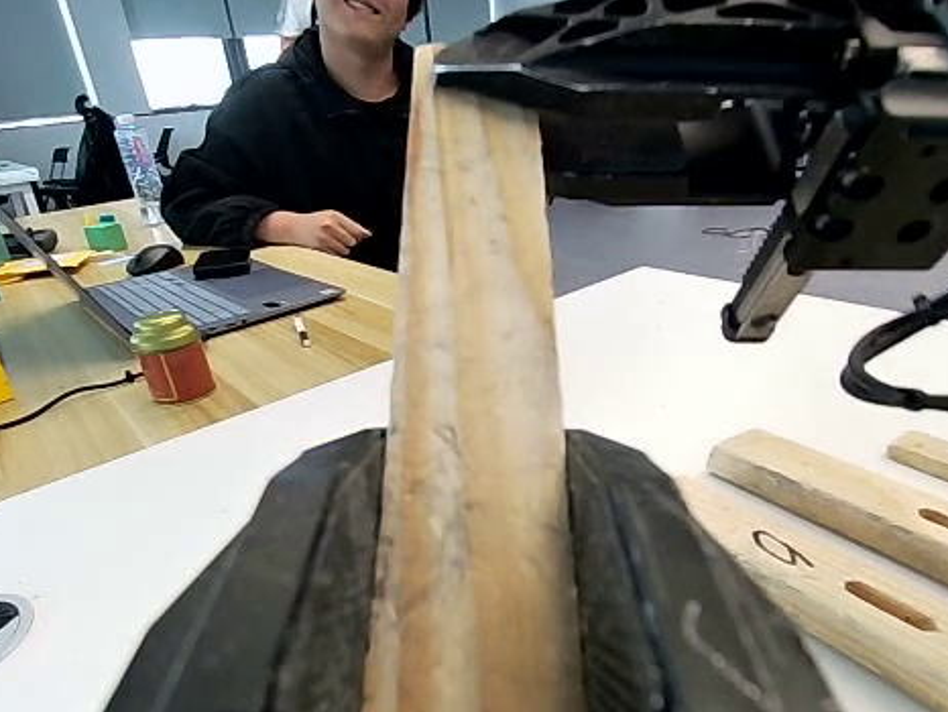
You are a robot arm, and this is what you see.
Checking: how far is the laptop located at (x=218, y=308) from my camera right now?
Approximately 71.3 centimeters.

How long is the small jar located at (x=167, y=344) physically?
Around 7.6 centimeters long.

Of the wooden bar located at (x=475, y=710) and the small jar located at (x=167, y=344), which sits deeper in the scene?
The small jar, I'd say.

